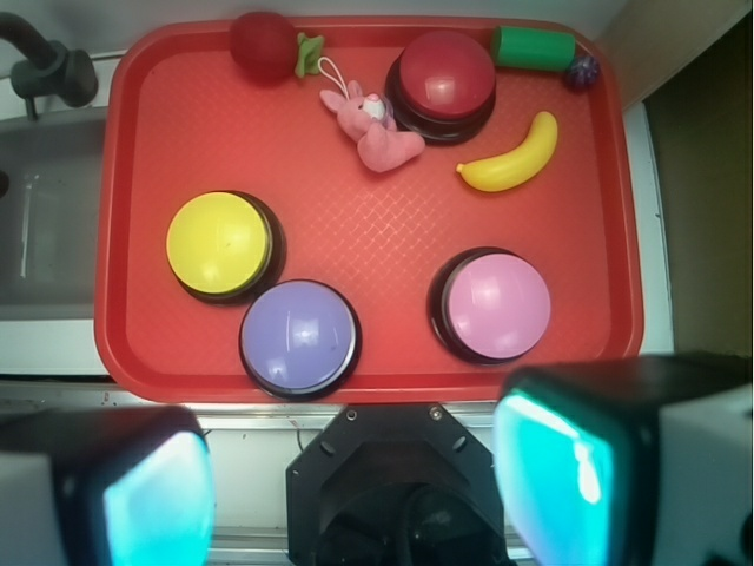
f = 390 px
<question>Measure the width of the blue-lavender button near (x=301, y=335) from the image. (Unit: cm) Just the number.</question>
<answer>7.6</answer>
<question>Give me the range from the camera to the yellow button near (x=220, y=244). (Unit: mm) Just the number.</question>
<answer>263</answer>
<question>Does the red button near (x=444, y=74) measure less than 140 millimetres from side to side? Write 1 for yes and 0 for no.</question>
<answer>1</answer>
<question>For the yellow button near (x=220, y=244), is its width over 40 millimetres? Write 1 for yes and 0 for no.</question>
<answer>1</answer>
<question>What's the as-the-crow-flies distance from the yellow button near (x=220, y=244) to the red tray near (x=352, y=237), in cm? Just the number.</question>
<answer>9.7</answer>
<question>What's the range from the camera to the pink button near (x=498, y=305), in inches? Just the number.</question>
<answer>10.4</answer>
